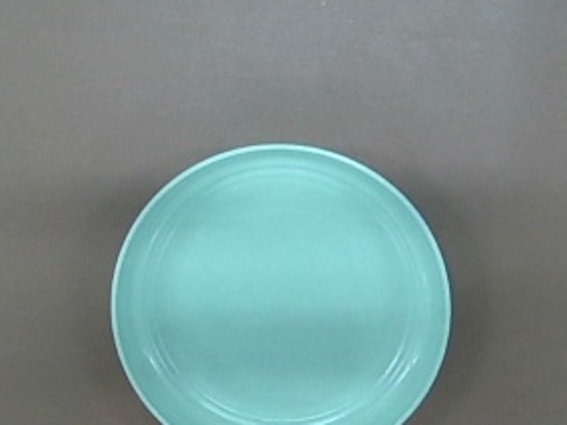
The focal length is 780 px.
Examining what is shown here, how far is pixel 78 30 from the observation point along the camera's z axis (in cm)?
45.8

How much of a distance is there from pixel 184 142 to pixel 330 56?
0.331 ft

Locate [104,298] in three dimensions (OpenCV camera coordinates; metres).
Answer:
(-0.112, 0.054, 0.483)

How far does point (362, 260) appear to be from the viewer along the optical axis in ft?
1.54

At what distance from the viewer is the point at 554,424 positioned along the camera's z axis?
486mm

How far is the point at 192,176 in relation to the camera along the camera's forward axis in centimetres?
44.9

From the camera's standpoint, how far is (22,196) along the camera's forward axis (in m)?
0.47

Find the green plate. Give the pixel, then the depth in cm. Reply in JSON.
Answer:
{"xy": [282, 306], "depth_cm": 47.6}

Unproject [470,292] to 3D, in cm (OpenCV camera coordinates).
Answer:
(11.4, 4.9, 47.5)

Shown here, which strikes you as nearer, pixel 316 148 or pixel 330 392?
pixel 316 148

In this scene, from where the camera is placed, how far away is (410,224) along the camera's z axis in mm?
449

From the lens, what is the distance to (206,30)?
0.46 m

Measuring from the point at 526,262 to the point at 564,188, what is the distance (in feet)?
0.16

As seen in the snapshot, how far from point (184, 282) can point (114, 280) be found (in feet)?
0.14

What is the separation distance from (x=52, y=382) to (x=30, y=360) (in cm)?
2.0

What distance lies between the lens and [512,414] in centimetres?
48.6

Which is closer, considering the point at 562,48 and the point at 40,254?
the point at 562,48
